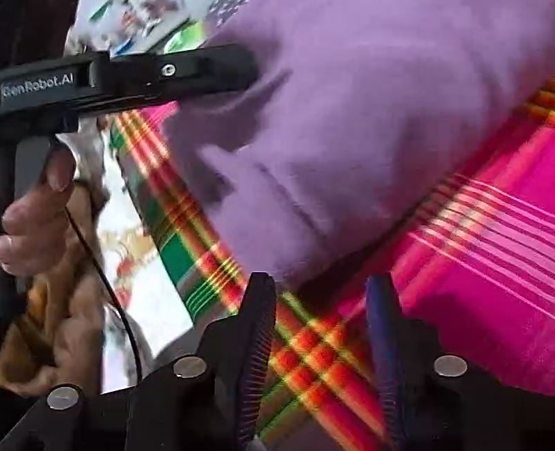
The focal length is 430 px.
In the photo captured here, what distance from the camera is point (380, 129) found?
0.14 meters

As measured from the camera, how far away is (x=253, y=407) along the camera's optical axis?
0.287 ft

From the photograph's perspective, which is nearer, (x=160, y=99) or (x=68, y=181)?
(x=160, y=99)

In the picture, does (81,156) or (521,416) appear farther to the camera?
(81,156)

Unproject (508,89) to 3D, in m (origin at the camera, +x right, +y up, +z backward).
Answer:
(0.089, 0.051, -0.142)

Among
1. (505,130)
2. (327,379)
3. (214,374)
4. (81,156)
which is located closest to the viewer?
(214,374)

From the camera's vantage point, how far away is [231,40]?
0.792 feet

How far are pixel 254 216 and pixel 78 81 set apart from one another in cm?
8.9

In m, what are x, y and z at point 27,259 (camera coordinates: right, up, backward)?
(-0.140, -0.023, -0.210)

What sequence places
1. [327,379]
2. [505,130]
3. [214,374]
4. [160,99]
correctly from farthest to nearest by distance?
[160,99]
[505,130]
[327,379]
[214,374]

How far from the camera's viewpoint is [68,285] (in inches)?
29.34

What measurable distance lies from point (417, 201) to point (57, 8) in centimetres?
22.5

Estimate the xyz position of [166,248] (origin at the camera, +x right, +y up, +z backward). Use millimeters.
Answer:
(-61, -13, -232)

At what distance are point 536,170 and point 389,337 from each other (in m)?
0.10

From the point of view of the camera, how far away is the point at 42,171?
0.20 meters

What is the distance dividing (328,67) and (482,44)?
0.06 meters

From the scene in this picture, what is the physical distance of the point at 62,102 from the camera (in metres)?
0.15

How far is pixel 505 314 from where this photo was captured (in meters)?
0.12

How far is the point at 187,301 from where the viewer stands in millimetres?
198

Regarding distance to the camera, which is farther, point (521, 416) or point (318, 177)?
point (318, 177)

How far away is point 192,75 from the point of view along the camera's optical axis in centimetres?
18.0

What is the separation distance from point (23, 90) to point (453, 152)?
17.2cm

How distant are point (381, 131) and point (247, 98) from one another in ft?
0.25
